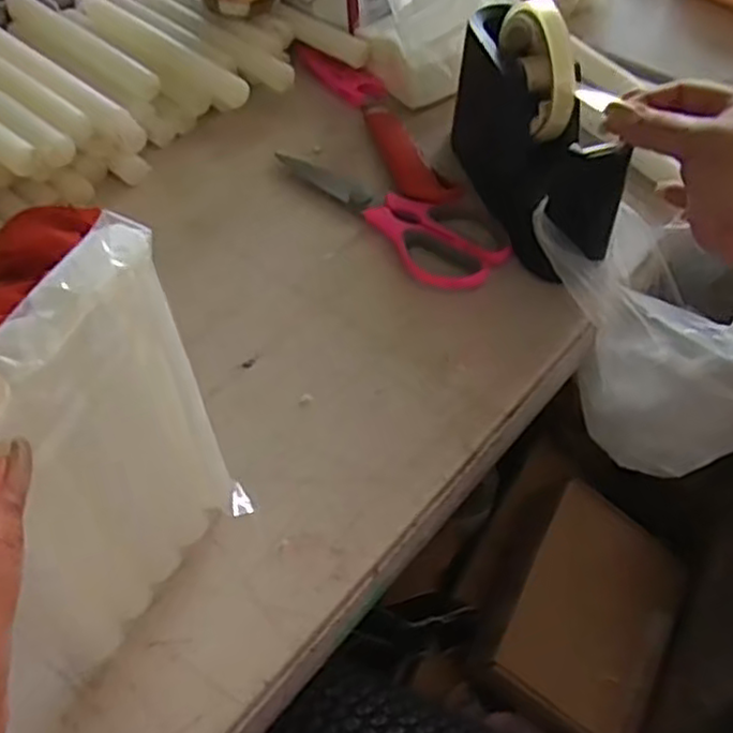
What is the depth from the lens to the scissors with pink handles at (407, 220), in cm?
53.3
